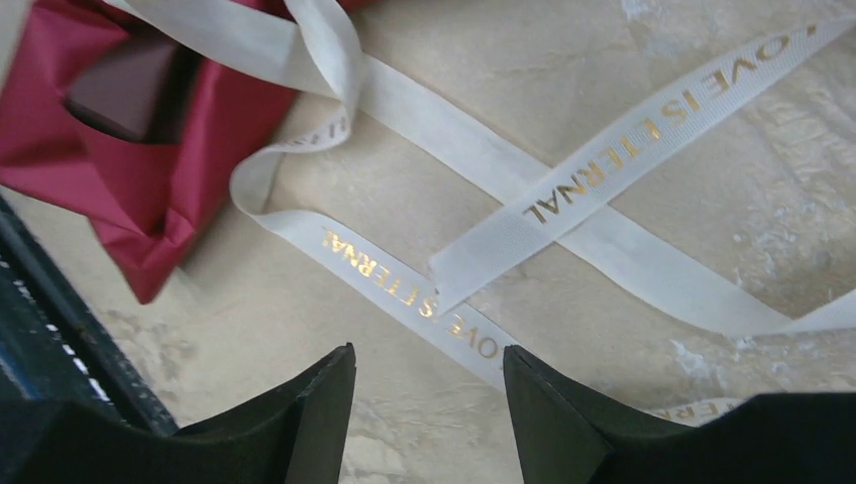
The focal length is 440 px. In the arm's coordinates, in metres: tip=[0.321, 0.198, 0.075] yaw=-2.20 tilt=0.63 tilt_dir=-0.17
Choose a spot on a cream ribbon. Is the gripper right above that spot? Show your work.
Cream ribbon: at (307, 57)
Where the gripper would land: (472, 298)
Gap right in the image ≈ -0.063 m
Gap up in the image ≈ 0.107 m
Image right, in the arm's axes = (cos(yaw), sin(yaw)) = (cos(-2.20), sin(-2.20)) = (-0.589, -0.808)
Image up, in the arm's axes = (-sin(yaw), cos(yaw)) = (0.808, -0.589)
Move = gap right × image right + gap up × image up = -0.063 × (-0.589, -0.808) + 0.107 × (0.808, -0.589) = (0.124, -0.012) m
Target = tip + move = (0.321, 0.198) + (0.124, -0.012) = (0.445, 0.186) m
Length of the move = √(0.124² + (-0.012)²) = 0.125 m
Lined up (within 0.02 m)? 0.125 ≥ 0.02, so no
